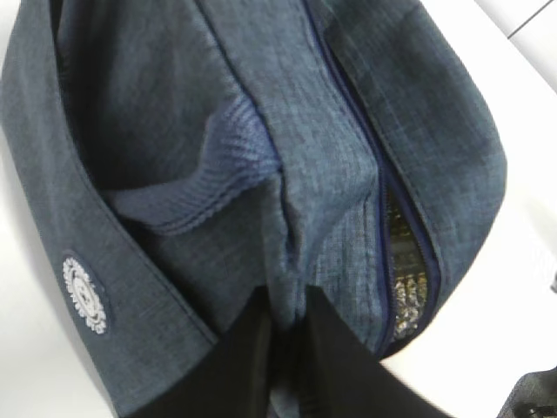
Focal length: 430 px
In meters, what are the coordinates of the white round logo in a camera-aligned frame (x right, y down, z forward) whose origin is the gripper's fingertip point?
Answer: (-0.080, 0.001, 0.049)
